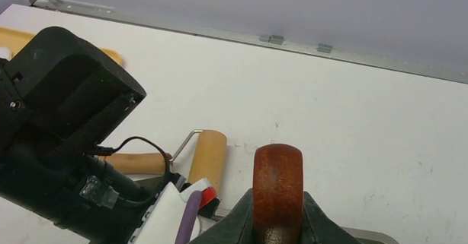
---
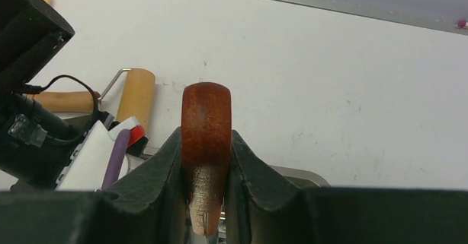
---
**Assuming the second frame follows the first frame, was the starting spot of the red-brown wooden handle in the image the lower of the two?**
yes

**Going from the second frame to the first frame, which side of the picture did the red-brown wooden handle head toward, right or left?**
right

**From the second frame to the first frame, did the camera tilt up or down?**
up

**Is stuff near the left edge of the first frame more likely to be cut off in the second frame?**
yes

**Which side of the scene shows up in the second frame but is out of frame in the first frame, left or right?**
right

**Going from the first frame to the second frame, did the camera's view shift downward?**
yes

